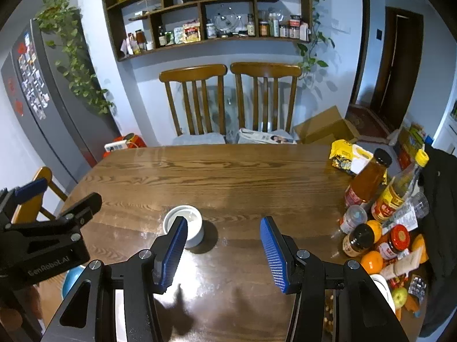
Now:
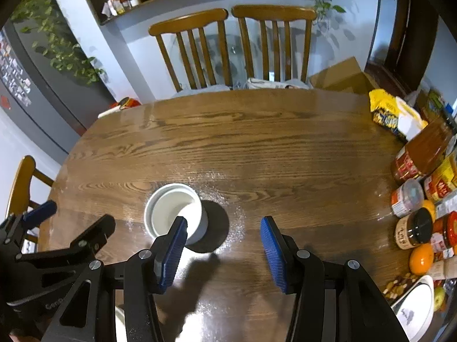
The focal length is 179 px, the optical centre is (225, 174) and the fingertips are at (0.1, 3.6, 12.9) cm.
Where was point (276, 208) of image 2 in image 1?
[249, 226]
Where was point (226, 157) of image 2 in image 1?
[219, 193]
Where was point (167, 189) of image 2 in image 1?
[179, 208]
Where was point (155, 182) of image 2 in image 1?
[167, 206]
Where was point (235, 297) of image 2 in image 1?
[225, 302]
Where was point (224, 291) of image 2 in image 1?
[215, 296]
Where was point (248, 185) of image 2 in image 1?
[232, 211]
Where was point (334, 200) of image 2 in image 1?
[292, 222]
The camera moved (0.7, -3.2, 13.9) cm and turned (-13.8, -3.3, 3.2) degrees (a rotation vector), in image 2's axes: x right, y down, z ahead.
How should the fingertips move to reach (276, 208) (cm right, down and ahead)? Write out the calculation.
In image 1: (249, 226)
Lens distortion: too large to triangulate
Depth ≈ 25.7 cm
Right of the camera ≈ 7.7 cm
Down from the camera ≈ 5.0 cm
Offset = (right, down, depth) - fingertips = (7.7, 5.0, 25.7) - (0.1, 3.6, 12.9) = (7.6, 1.4, 12.8) cm
Between the fingers? no
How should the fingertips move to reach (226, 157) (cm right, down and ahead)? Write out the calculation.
In image 1: (219, 193)
Lens distortion: small
Corrected for the turn = (219, 193) rotated by (13.8, 3.3, -3.2) degrees = (229, 150)
Disparity in y = 150 - 157 = -7 px, too small to triangulate
Depth ≈ 31.2 cm
Right of the camera = (x - centre x) · depth / focal length = (226 - 225) · 31.2 / 179 = 0.2 cm
Down from the camera = (y - centre y) · depth / focal length = (157 - 174) · 31.2 / 179 = -3.0 cm
Offset = (right, down, depth) - fingertips = (0.2, -3.0, 31.2) - (0.1, 3.6, 12.9) = (0.1, -6.6, 18.3) cm
Between the fingers? no
